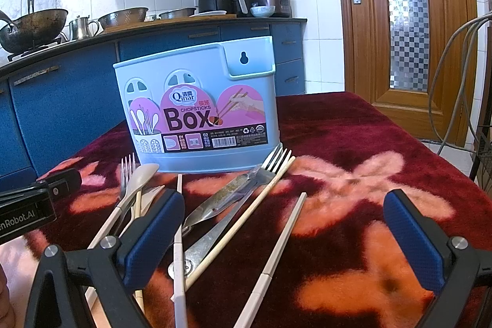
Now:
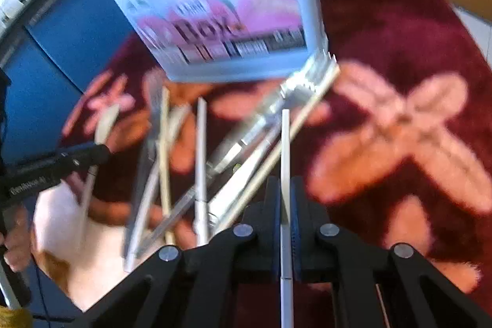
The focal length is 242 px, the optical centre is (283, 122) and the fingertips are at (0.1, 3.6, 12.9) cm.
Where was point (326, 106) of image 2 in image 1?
[287, 181]
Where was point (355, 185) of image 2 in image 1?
[322, 222]
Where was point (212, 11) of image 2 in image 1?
[198, 101]
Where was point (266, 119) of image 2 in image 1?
[235, 193]
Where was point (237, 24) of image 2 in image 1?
[216, 116]
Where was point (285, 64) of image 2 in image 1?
[249, 159]
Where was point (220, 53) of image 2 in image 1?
[196, 143]
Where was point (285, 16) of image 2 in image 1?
[254, 115]
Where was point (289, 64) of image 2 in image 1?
[253, 158]
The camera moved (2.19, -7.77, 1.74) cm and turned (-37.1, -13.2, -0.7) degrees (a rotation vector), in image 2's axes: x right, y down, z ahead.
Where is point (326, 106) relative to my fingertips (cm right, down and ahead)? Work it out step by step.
In image 1: (287, 181)
Lens distortion: small
Corrected for the turn = (287, 181) rotated by (37.1, 13.2, 0.7) degrees = (348, 16)
Parallax in y = 16 - 106 = -90 px
Pixels from centre = 16 - 122 = -106 px
Depth = (focal length · move down - pixels from centre · move ahead) / parallax = (242 · (-7.77) - (-106) · 1.74) / (-90) = (-1880.34 - (-184.44)) / (-90) = -1695.9 / (-90) = 18.8 cm
Right of the camera = (x - centre x) · depth / focal length = (326 - 283) · 18.8 / 242 = 3.3 cm
Down from the camera = (y - centre y) · depth / focal length = (106 - 122) · 18.8 / 242 = -1.2 cm
From the fingertips = (right, down, depth) - fingertips = (3.3, -1.2, 18.8) - (0.1, 3.6, 12.9) = (3.2, -4.8, 5.9) cm
Would closing now pinch that exact spot? no
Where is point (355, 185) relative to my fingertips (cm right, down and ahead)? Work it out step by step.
In image 1: (322, 222)
Lens distortion: small
Corrected for the turn = (322, 222) rotated by (37.1, 13.2, 0.7) degrees = (381, 60)
Parallax in y = 60 - 185 = -125 px
Pixels from centre = 60 - 122 = -62 px
Depth = (focal length · move down - pixels from centre · move ahead) / parallax = (242 · (-7.77) - (-62) · 1.74) / (-125) = (-1880.34 - (-107.88)) / (-125) = -1772.46 / (-125) = 14.2 cm
Right of the camera ≈ 4.5 cm
Down from the camera ≈ 3.9 cm
From the fingertips = (right, down, depth) - fingertips = (4.5, 3.9, 14.2) - (0.1, 3.6, 12.9) = (4.4, 0.3, 1.3) cm
Would closing now pinch that exact spot? maybe
